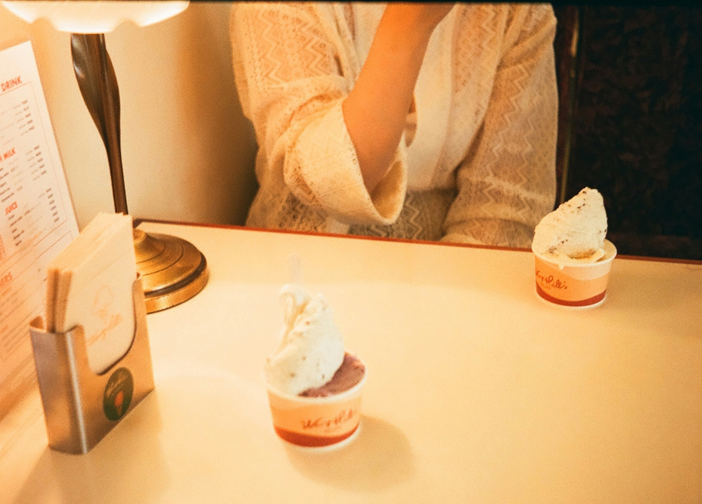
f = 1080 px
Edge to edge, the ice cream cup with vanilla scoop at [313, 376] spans 8.0 cm.
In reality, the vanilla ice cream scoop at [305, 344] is 5.0 cm wide.
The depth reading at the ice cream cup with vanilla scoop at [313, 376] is 86.0 cm.
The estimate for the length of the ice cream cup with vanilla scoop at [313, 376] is 13.5 cm.
